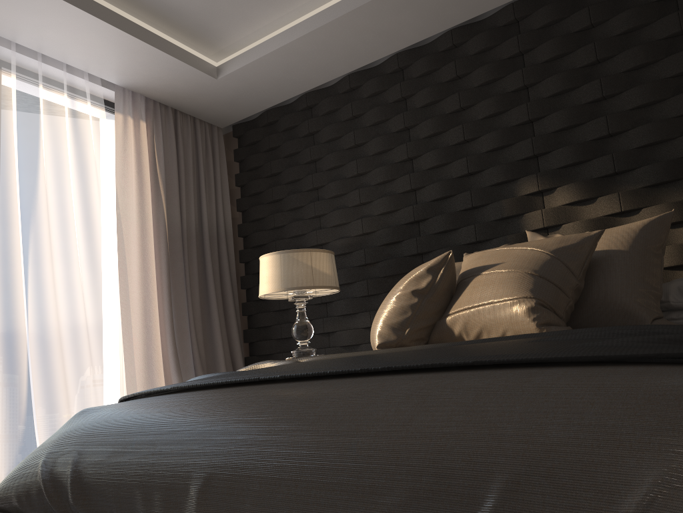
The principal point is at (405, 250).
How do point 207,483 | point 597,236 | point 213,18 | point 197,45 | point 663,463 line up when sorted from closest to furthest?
point 663,463 < point 207,483 < point 597,236 < point 213,18 < point 197,45

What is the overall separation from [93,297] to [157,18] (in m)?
1.69

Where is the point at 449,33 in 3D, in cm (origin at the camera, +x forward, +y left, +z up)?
(352, -26, 130)

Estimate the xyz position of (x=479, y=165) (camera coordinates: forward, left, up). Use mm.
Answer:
(3341, -417, 485)

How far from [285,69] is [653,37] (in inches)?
87.2

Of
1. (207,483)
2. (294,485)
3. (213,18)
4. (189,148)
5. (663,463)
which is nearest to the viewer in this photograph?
(663,463)

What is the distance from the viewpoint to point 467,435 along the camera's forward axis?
2.92ft

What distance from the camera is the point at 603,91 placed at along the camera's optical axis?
9.71 feet

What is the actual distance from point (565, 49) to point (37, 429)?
11.1 ft

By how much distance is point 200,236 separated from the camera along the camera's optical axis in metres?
4.29

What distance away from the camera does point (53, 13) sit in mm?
2998

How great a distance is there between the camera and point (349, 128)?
3.95 metres

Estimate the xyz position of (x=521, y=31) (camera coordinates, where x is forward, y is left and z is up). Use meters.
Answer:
(3.30, -0.65, 1.23)

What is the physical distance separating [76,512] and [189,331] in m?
2.64

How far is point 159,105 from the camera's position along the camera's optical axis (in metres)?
4.10

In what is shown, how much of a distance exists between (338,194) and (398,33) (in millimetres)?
1088

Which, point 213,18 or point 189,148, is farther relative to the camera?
point 189,148

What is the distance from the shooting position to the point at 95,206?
3530 mm

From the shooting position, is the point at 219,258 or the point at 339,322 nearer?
the point at 339,322

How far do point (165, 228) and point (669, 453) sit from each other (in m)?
3.72

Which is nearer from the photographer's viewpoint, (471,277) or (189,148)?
(471,277)

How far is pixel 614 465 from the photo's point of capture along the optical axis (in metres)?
0.75

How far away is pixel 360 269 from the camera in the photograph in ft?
12.5
